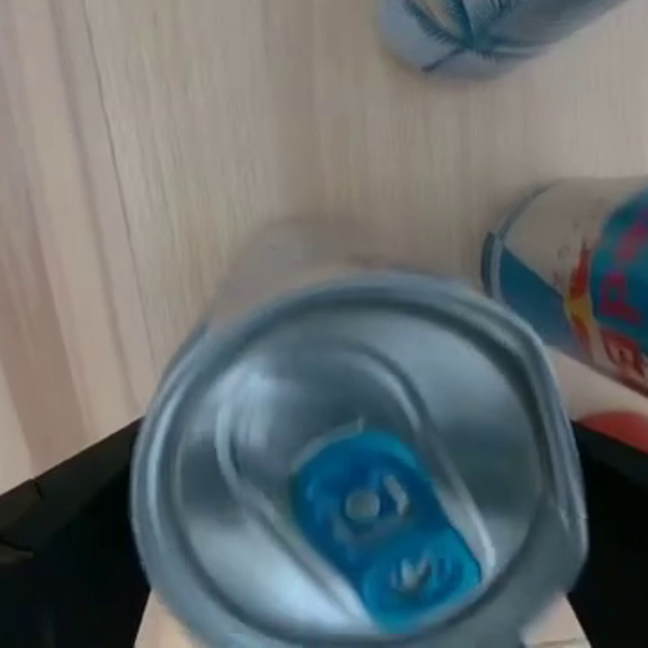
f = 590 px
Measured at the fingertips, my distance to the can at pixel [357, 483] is 3.7 centimetres.
